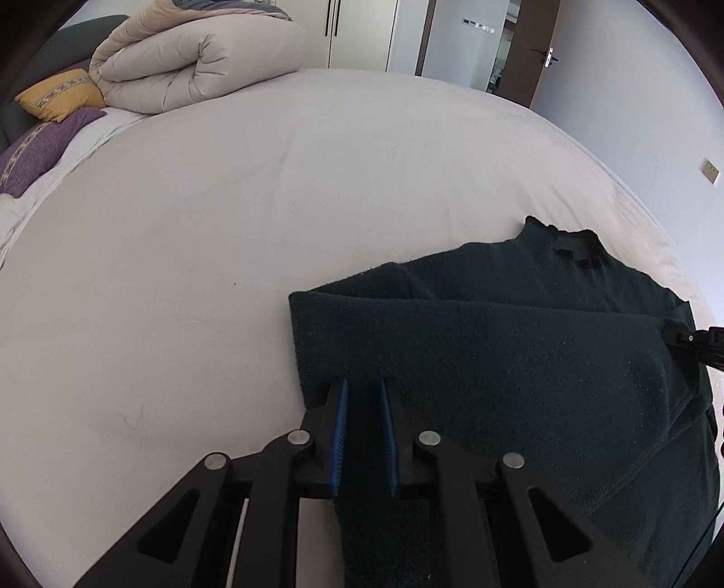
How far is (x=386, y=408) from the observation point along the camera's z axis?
0.309 feet

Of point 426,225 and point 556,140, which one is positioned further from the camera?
point 556,140

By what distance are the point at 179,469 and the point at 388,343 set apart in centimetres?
11.2

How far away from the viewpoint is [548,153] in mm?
377

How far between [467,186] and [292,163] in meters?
0.16

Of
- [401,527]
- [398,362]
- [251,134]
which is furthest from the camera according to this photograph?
[251,134]

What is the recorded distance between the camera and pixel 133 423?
0.301 feet

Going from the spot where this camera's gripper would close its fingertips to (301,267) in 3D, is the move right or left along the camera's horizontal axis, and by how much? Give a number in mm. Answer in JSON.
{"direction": "left", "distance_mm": 33}

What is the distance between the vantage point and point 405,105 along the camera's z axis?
0.40 metres

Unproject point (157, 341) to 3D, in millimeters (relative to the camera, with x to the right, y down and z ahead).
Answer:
(-107, 15, 118)

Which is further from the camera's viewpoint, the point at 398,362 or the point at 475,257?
the point at 475,257

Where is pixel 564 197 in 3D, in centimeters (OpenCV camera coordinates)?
(26.1, -14.8, 26.4)

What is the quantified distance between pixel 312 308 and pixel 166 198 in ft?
0.63

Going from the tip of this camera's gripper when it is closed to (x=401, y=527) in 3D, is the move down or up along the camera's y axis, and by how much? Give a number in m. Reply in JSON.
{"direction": "down", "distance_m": 0.051}

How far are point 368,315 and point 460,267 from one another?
6.8 centimetres

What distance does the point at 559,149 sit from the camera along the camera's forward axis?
16.75 inches

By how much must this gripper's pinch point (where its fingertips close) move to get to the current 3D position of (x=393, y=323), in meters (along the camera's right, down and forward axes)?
(0.016, -0.030, 0.001)

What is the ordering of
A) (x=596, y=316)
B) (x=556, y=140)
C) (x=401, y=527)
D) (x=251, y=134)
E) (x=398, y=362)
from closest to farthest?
(x=401, y=527)
(x=398, y=362)
(x=596, y=316)
(x=251, y=134)
(x=556, y=140)

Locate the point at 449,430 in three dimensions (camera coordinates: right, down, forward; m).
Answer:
(0.038, 0.050, 0.108)

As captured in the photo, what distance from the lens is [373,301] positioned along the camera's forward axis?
13.6cm

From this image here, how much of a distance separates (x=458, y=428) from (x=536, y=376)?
5.7cm

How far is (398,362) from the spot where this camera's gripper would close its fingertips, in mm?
23

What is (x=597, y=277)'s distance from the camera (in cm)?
18.0

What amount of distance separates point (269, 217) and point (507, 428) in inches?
7.47

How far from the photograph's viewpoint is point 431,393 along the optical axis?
11.6 cm

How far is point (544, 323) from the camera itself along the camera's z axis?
0.14 m
